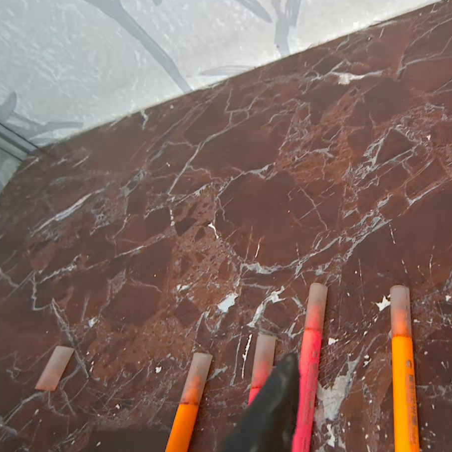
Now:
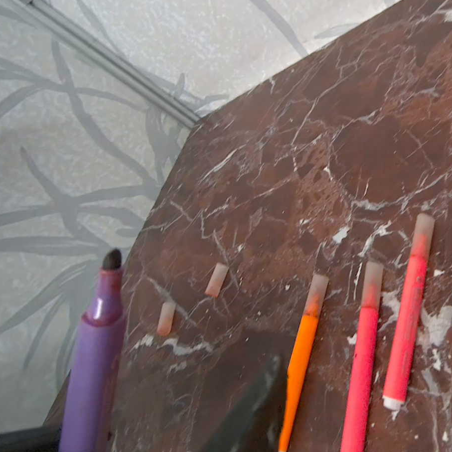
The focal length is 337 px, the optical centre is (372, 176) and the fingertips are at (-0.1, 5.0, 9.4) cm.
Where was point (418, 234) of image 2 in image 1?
[312, 305]
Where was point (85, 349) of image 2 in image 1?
out of view
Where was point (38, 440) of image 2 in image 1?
out of view
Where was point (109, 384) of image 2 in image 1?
out of view
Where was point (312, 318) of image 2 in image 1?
[191, 406]
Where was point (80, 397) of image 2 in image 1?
out of view
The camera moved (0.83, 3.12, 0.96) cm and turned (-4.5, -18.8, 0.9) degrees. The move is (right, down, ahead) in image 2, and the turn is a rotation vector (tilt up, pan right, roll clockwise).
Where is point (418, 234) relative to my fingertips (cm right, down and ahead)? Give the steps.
Match in image 1: (312, 305)
Lens distortion: small, but non-square pixels can throw off triangulation
Depth ≈ 27.9 cm
Right of the camera ≈ 3.8 cm
Down from the camera ≈ 4.5 cm
Offset = (right, down, depth) − fingertips = (3.8, 4.5, 27.9) − (-0.1, 5.0, 9.4) = (3.9, -0.5, 18.5) cm
Is that point where the fingertips would close? no
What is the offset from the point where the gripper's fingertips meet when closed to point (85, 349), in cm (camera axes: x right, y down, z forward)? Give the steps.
Match in image 1: out of view, so can't triangulate
Depth ≈ 12.7 cm
Right of the camera ≈ -10.8 cm
Down from the camera ≈ 6.1 cm
Offset = (right, down, depth) − fingertips = (-10.8, 6.1, 12.7) − (-0.1, 5.0, 9.4) = (-10.7, 1.1, 3.3) cm
Is that point where the fingertips would close? no
